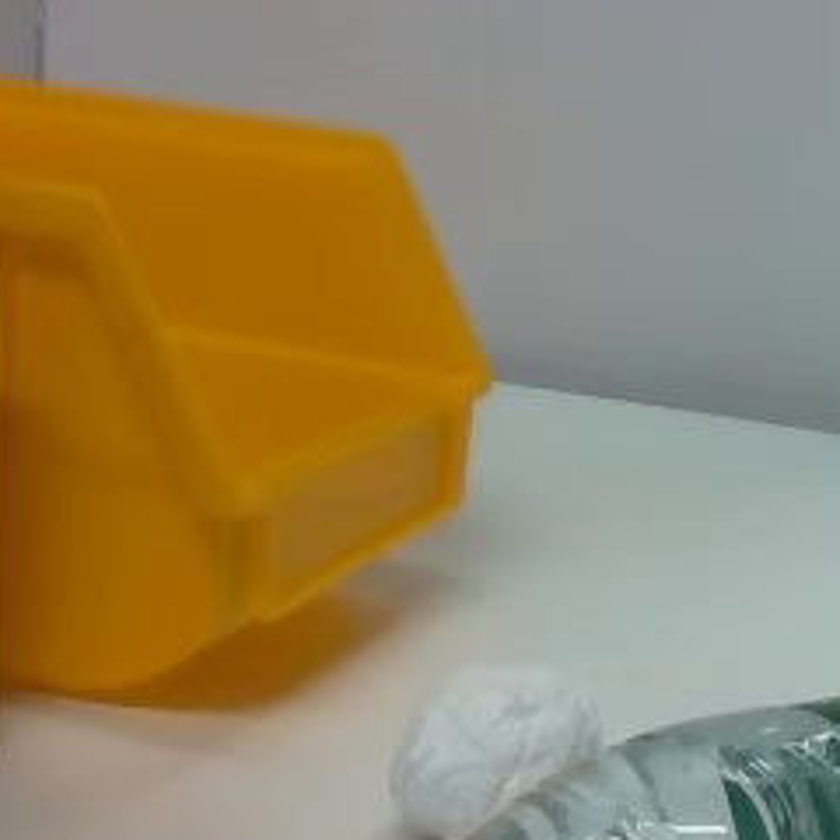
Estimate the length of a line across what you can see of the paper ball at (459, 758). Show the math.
Real span ≈ 4.2 cm
Edges: (396, 800), (572, 684)
Span in pixels = sqrt((572 - 396)^2 + (800 - 684)^2) = 211 px
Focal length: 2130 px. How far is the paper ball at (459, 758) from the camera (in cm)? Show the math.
Depth = focal length * real span / span in pixels = 2130 * 4.2 / 211 = 42.4 cm
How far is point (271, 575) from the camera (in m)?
0.47
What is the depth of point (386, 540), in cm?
52.8
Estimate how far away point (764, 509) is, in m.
0.68
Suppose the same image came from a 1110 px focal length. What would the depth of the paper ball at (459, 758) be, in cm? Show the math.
Depth = focal length * real span / span in pixels = 1110 * 4.2 / 211 = 22.1 cm
